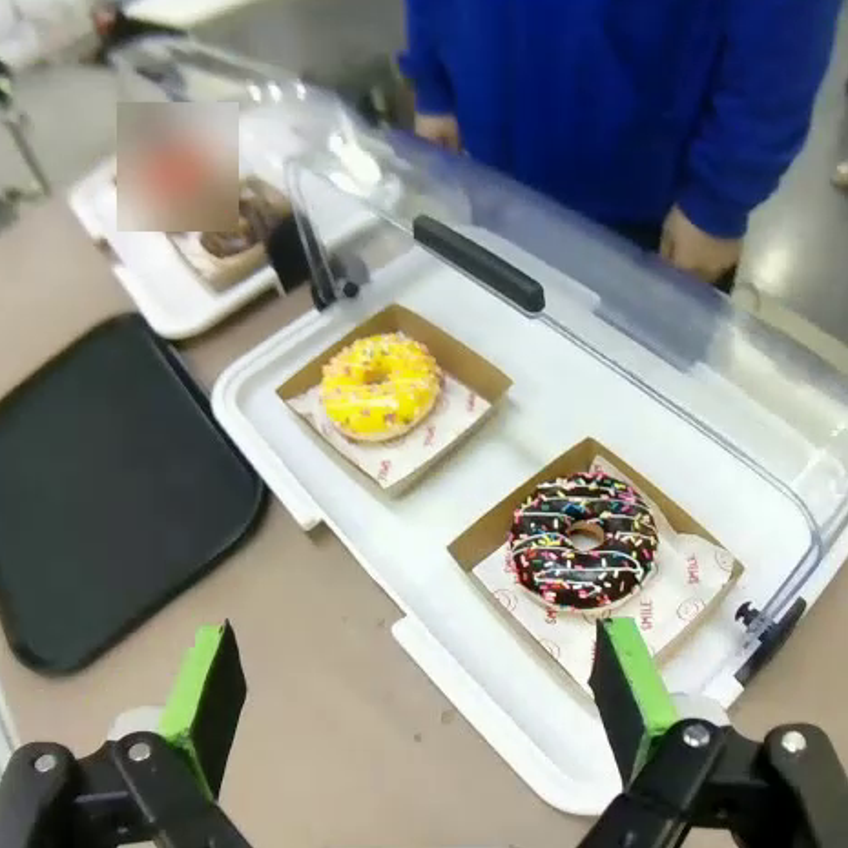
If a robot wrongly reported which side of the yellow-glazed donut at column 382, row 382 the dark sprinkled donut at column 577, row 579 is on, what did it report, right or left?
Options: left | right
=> left
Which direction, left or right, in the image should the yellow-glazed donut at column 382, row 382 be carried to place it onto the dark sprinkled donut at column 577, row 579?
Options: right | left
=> right
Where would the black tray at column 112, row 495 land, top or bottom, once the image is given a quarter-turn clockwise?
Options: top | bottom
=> top
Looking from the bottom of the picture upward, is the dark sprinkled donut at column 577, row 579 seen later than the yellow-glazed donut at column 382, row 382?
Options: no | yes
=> no
